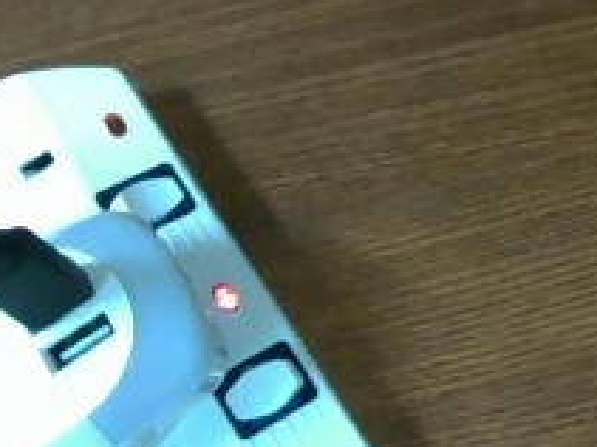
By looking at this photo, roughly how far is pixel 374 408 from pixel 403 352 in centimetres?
1.5

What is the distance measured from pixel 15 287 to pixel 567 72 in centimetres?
15.5

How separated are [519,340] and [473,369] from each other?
0.043 feet

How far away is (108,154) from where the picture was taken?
0.225 meters

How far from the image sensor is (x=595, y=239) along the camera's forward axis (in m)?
0.228

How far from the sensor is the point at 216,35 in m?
0.261

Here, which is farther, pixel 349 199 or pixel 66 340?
pixel 349 199

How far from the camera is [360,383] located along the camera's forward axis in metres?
0.224

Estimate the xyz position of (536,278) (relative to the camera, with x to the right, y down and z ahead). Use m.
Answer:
(0.059, 0.014, 0.227)

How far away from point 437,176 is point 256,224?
4.9cm

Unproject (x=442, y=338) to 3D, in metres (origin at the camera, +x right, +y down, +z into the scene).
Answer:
(0.035, 0.028, 0.225)

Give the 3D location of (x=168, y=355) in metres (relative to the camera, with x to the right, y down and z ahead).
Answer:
(-0.025, 0.025, 0.179)

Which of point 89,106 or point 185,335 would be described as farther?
point 89,106

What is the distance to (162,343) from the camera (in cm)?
17.9

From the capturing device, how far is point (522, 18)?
249 mm

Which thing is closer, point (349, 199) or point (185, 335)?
point (185, 335)

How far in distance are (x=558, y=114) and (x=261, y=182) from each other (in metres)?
0.080

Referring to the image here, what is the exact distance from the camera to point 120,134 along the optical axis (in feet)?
0.754

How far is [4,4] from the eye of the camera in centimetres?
27.5

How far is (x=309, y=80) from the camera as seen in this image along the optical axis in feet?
0.827

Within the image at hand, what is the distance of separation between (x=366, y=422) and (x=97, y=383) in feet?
0.240
